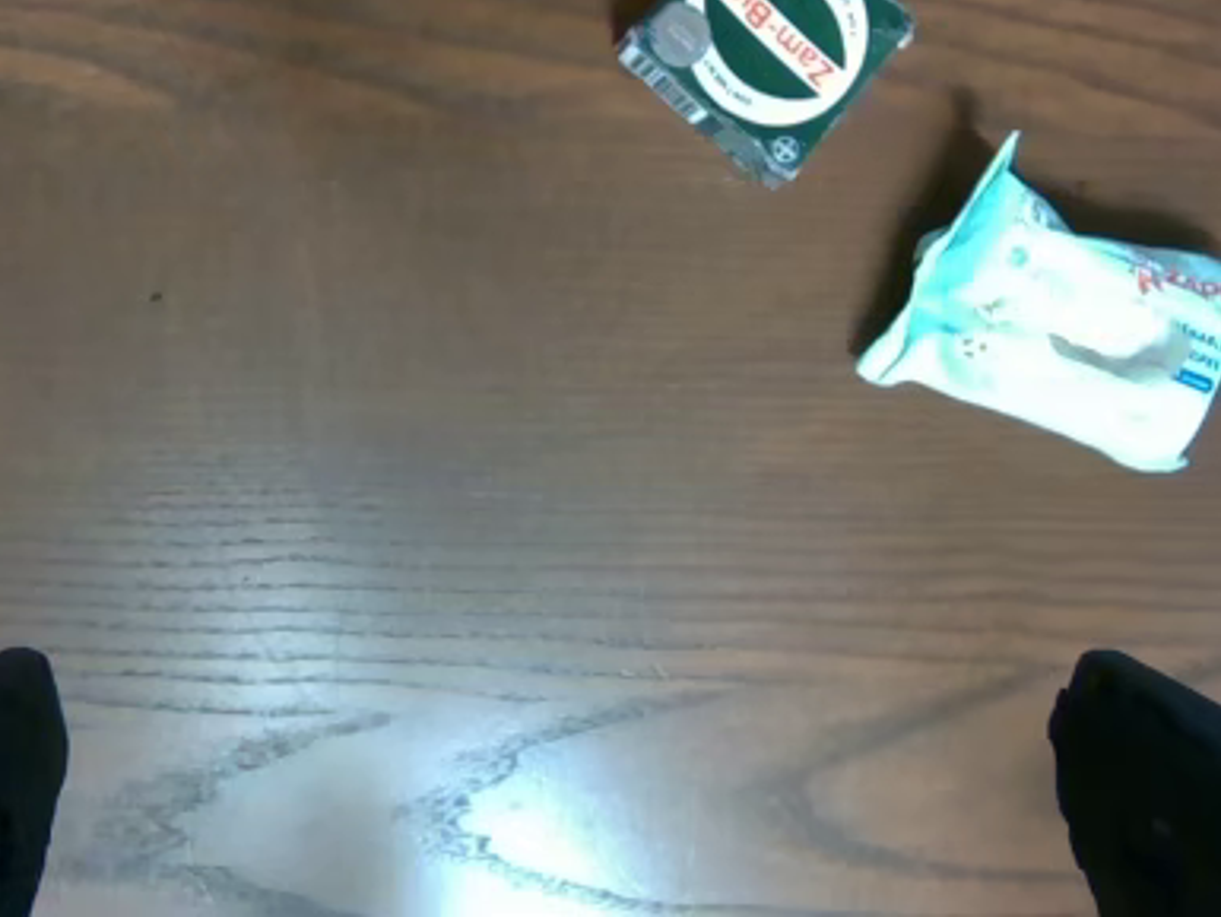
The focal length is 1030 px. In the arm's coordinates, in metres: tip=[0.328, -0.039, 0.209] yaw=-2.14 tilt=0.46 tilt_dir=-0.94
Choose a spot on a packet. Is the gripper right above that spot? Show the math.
Packet: at (1067, 328)
Going straight down, the gripper lands at: (417, 440)
Offset right in the picture ~ 0.190 m
Offset up in the picture ~ 0.035 m
Picture right, in the arm's axes = (cos(yaw), sin(yaw)) = (cos(-2.14), sin(-2.14)) = (-0.539, -0.842)
Picture up, in the arm's axes = (-sin(yaw), cos(yaw)) = (0.842, -0.539)
Move = offset right * picture right + offset up * picture up = 0.190 * (-0.539, -0.842) + 0.035 * (0.842, -0.539) = (-0.073, -0.179) m
New position = tip + move = (0.328, -0.039) + (-0.073, -0.179) = (0.255, -0.218) m
Distance to move = sqrt((-0.073)**2 + (-0.179)**2) = 0.193 m
Lined up (within 0.02 m)? 0.193 >= 0.02, so no
